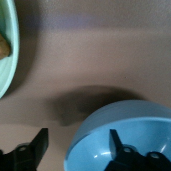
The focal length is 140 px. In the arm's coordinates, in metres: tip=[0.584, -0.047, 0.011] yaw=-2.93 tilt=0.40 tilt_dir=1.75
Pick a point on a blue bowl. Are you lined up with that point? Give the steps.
Blue bowl: at (142, 131)
Going straight down, the gripper lands at: (78, 139)
Gap right in the picture ≈ 0.078 m
Gap up in the picture ≈ 0.003 m
Picture right, in the arm's axes = (cos(yaw), sin(yaw)) = (cos(-2.93), sin(-2.93)) = (-0.978, -0.210)
Picture up, in the arm's axes = (-sin(yaw), cos(yaw)) = (0.210, -0.978)
Move = gap right × picture right + gap up × picture up = 0.078 × (-0.978, -0.210) + 0.003 × (0.210, -0.978) = (-0.076, -0.019) m
New position = tip + move = (0.584, -0.047) + (-0.076, -0.019) = (0.508, -0.066) m
Length of the move = √((-0.076)² + (-0.019)²) = 0.078 m
Lined up (within 0.02 m)? 0.078 ≥ 0.02, so no
